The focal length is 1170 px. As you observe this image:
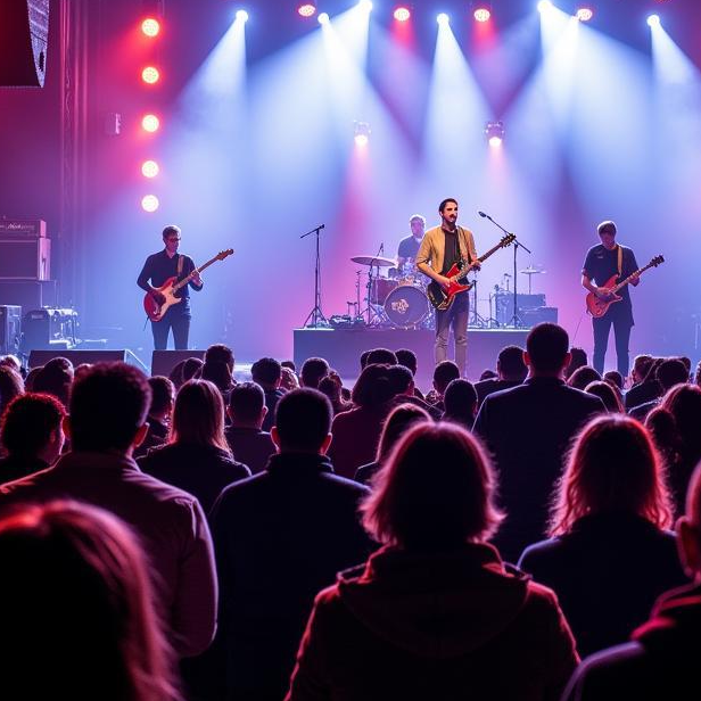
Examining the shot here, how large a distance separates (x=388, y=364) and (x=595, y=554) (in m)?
3.96

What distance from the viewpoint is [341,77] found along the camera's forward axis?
19805mm

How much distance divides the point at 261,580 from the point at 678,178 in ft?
57.3

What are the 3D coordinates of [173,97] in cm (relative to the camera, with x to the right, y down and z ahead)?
(-293, -421, 1965)

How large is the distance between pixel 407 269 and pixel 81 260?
5579mm

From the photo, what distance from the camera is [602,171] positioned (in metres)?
19.7

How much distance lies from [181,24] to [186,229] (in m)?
3.40

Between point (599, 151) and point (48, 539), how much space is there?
19354 mm

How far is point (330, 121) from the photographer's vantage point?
784 inches

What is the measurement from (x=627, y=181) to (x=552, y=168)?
1.30 meters

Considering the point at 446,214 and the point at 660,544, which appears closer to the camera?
the point at 660,544

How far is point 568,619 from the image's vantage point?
2801mm

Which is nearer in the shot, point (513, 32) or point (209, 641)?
point (209, 641)

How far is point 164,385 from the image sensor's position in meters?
5.99

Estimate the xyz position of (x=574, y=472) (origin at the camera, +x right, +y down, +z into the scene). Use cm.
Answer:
(57, 31, 295)

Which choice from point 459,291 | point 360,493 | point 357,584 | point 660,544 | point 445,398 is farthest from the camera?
point 459,291

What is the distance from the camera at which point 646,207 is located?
19.6 m

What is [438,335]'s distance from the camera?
1267cm

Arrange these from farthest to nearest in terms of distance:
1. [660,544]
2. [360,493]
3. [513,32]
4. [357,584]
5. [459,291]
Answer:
1. [513,32]
2. [459,291]
3. [360,493]
4. [660,544]
5. [357,584]

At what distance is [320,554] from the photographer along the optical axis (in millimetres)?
3253

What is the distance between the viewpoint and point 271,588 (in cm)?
327

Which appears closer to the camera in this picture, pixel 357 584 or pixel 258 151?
pixel 357 584

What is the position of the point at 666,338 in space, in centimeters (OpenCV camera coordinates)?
(534, -20, 1960)
